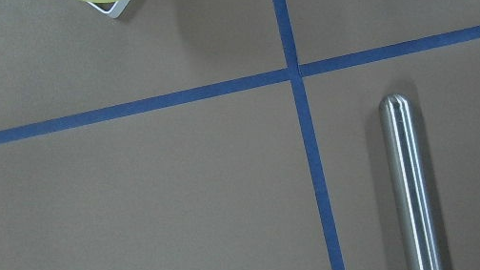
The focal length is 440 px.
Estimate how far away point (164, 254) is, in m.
0.344
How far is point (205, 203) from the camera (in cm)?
34.5
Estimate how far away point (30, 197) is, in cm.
34.5
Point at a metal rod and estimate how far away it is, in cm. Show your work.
Pixel: (417, 235)
Edge pixels: (400, 223), (431, 217)
Apparent span = sqrt((431 - 400)**2 + (223 - 217)**2) = 32 px
Actual span ~ 2.3 cm
Distance = focal length * actual span / apparent span = 440 * 2.3 / 32 = 31.6 cm
